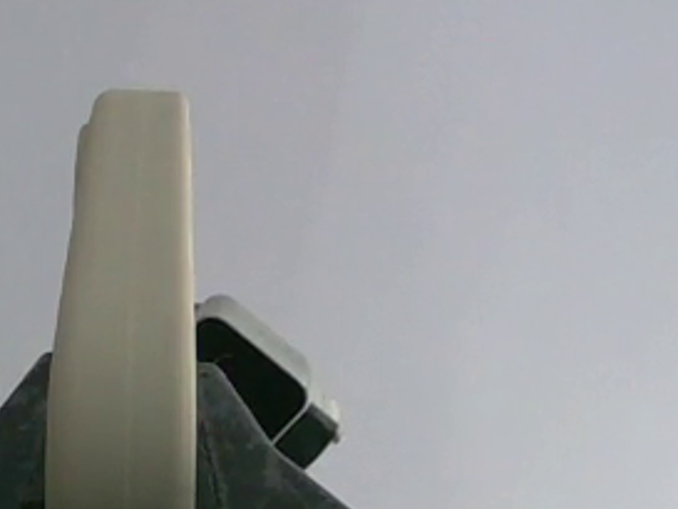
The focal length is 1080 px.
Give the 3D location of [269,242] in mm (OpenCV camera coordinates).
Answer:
(-60, -10, 888)

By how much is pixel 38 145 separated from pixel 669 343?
22.10 inches

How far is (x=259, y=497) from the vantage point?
9.2 cm

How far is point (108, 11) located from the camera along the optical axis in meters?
0.856

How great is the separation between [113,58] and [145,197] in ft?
2.530

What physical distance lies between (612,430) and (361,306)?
9.54 inches

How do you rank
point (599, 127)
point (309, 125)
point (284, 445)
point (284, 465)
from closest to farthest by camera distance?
point (284, 465) → point (284, 445) → point (309, 125) → point (599, 127)

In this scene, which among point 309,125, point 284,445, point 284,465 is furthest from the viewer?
point 309,125

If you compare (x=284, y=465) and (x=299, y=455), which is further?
(x=299, y=455)

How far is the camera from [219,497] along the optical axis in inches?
3.60

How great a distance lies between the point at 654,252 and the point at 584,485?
20.8 cm

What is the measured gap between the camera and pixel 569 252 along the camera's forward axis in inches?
37.78

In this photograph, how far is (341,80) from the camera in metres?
0.908

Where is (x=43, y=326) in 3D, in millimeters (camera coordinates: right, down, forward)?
(-237, 58, 834)

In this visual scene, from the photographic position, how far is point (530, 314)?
0.948 metres

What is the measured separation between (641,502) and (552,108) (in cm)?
34.4

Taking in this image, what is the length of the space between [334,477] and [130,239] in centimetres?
80.7

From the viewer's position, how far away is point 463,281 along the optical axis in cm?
93.3

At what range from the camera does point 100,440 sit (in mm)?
94

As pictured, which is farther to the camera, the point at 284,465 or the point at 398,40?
the point at 398,40

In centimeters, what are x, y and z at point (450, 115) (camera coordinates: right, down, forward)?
(8.9, -11.7, 93.4)

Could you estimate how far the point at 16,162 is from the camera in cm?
83.2
